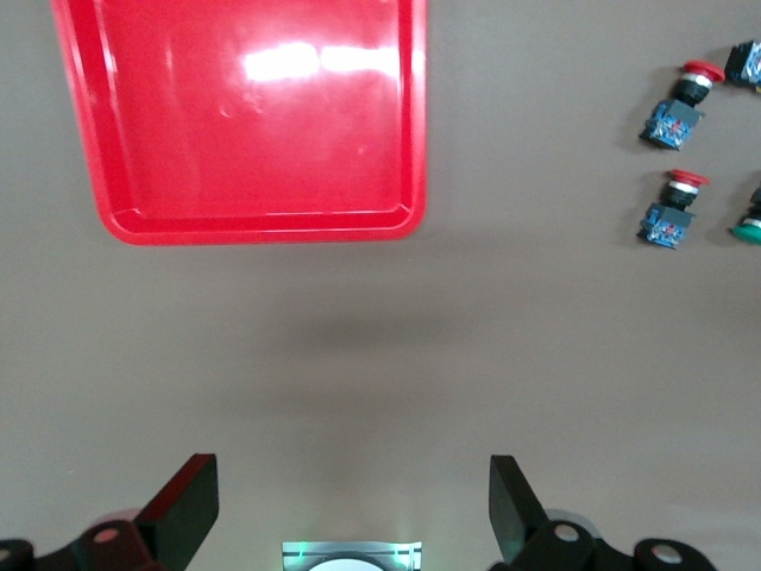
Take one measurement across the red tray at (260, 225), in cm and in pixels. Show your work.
True span ≈ 33.0 cm
Edge pixels: (79, 123), (425, 123)
Apparent span = 425 - 79 = 346 px
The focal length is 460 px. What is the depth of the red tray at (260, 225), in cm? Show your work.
Distance from the camera = focal length · true span / apparent span = 460 · 33.0 / 346 = 43.9 cm
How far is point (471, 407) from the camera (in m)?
0.57
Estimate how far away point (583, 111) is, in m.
0.47
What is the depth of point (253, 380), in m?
0.56
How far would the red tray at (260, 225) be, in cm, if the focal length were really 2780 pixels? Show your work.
Distance from the camera = focal length · true span / apparent span = 2780 · 33.0 / 346 = 265.1 cm
